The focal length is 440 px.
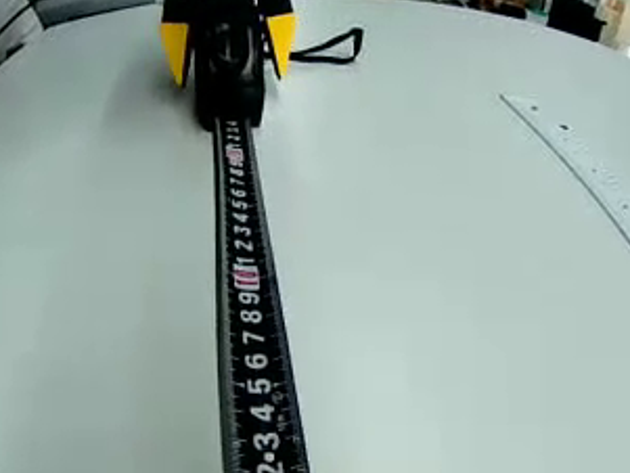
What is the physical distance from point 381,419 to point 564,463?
0.074 m

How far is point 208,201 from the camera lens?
0.742 ft

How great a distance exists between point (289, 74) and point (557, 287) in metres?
0.274

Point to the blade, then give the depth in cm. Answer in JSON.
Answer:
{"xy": [248, 356], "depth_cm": 14.7}

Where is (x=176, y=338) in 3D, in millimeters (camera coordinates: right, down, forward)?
(-53, 39, 162)

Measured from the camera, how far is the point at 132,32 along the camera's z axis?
500 millimetres

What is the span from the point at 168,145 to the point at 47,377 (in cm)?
17.1

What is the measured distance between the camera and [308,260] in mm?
197

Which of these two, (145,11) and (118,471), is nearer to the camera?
(118,471)

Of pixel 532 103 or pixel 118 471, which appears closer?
pixel 118 471

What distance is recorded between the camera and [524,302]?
0.187 m

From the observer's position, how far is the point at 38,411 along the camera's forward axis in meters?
0.132

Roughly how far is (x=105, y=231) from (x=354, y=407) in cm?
14.9

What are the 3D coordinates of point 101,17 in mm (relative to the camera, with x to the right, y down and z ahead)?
(-336, -376, 606)

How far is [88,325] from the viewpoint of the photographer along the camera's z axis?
0.163m

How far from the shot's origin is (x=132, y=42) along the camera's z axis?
0.460 metres

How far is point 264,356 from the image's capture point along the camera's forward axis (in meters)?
0.147

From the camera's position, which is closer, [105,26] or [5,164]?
[5,164]
